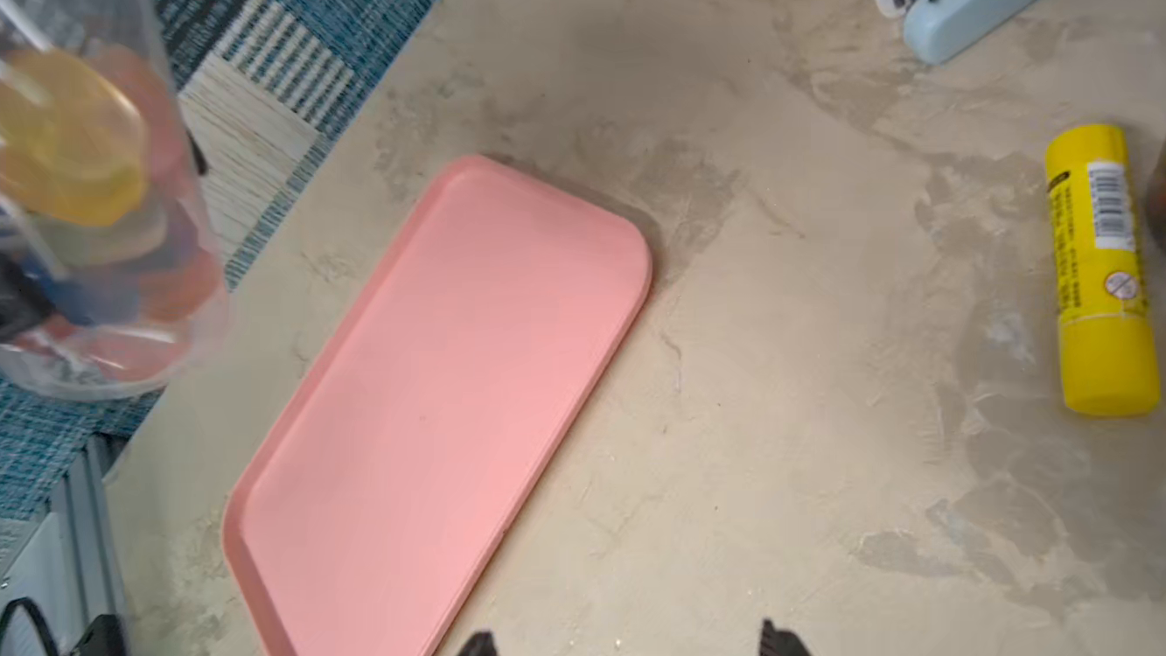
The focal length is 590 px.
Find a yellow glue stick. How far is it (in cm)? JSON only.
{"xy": [1112, 385], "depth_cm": 19.1}
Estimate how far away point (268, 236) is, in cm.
62.3
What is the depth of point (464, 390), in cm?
35.5
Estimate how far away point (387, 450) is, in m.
0.373
